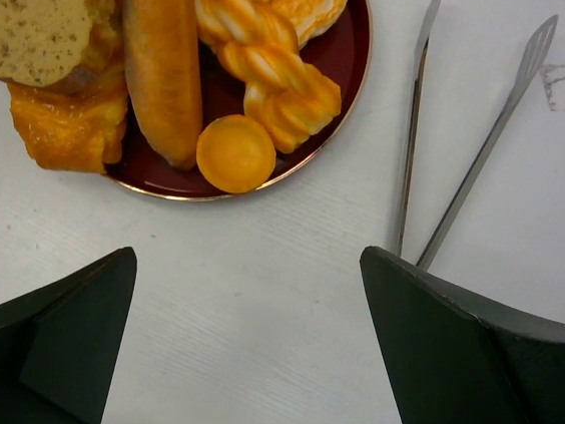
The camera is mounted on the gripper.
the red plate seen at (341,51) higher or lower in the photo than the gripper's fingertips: Higher.
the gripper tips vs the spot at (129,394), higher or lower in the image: Higher.
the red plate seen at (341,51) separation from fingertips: 26.8 cm.
